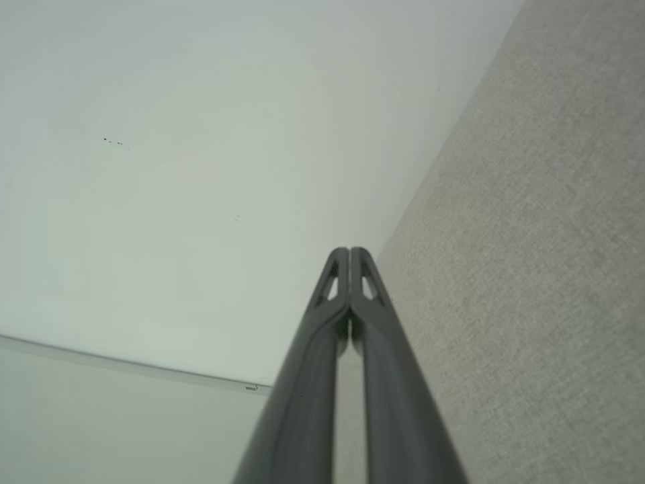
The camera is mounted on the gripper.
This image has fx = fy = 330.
<question>From this vantage point, how far off is the surface at 132,232? Report lengths in centimetres.</question>
<answer>about 75.8 centimetres</answer>
<question>Estimate the real-world distance between the surface at 316,70 and the surface at 363,16. Report lengths in centimetres.</question>
<answer>about 10.5 centimetres</answer>
<question>If I'm looking through this camera, how far away is the surface at 154,47? Report lengths in centimetres.</question>
<answer>about 53.6 centimetres</answer>
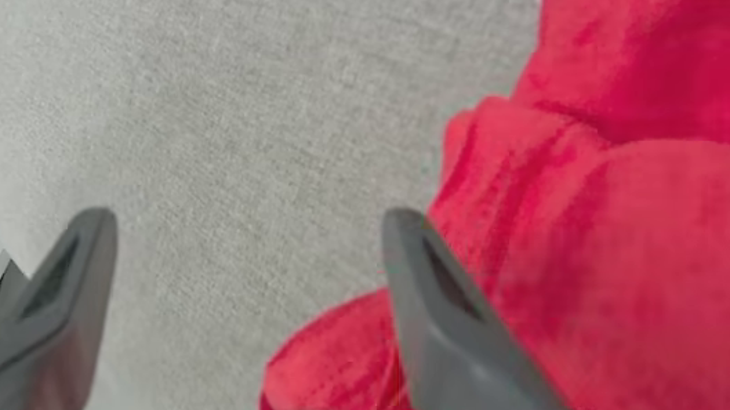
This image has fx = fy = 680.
<question>From this vantage point, how far off is the surface at 554,158? Report lengths in centimetres.</question>
<answer>about 12.8 centimetres</answer>
<question>Estimate the real-world distance between the surface at 603,7 and the surface at 286,50. Report lengths in centimetres.</question>
<answer>about 12.0 centimetres</answer>
<question>If I'm looking through this camera, how far away is the surface at 233,303? Report lengths in centimetres.</question>
<answer>about 22.3 centimetres</answer>
